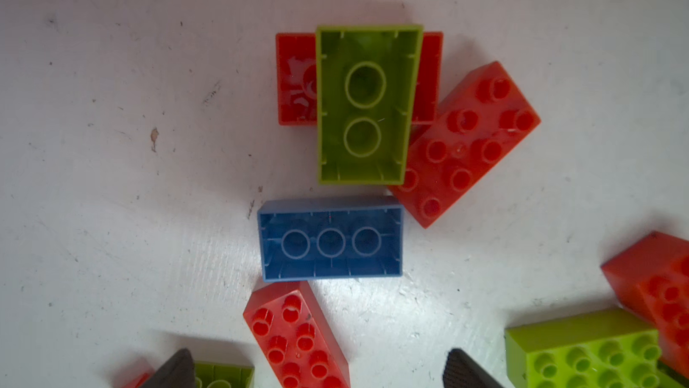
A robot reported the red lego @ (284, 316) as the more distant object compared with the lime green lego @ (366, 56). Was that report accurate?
Yes.
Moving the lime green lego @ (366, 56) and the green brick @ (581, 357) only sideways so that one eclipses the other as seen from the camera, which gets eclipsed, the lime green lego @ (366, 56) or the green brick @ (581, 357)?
The green brick.
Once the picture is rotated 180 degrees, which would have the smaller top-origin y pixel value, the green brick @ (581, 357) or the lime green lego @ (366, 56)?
The green brick.
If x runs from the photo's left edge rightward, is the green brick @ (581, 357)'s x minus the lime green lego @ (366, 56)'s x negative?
No.
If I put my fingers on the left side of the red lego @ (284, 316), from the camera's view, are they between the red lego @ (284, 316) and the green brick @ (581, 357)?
No.
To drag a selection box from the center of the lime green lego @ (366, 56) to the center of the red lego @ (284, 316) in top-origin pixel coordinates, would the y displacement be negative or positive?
Positive.
